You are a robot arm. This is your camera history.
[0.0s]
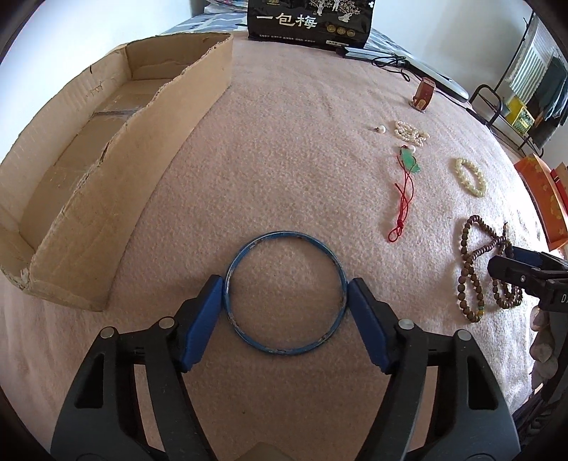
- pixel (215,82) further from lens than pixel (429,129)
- no
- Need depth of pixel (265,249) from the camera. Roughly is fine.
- 5 inches
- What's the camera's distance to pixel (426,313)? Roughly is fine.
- 4 inches
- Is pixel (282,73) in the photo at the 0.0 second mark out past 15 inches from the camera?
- no
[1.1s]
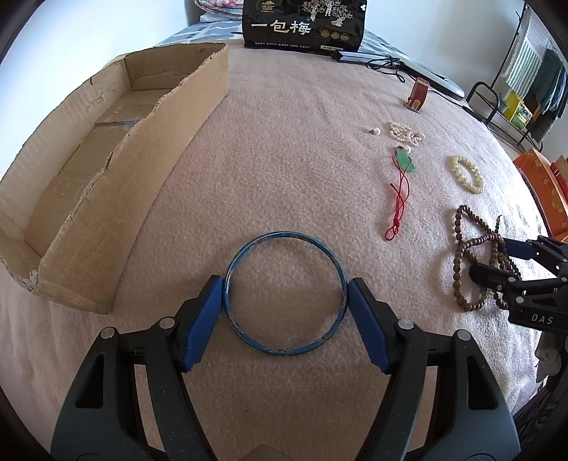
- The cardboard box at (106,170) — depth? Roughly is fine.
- 3 inches
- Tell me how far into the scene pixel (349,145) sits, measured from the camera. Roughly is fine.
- 7 inches
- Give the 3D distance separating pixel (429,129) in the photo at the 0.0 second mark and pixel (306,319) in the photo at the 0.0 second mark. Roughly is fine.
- 11 inches
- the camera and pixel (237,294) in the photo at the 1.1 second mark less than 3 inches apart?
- no
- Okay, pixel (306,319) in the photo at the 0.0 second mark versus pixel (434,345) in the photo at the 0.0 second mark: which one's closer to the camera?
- pixel (434,345) in the photo at the 0.0 second mark
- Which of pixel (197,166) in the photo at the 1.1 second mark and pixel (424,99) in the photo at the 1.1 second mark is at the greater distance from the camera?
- pixel (424,99) in the photo at the 1.1 second mark
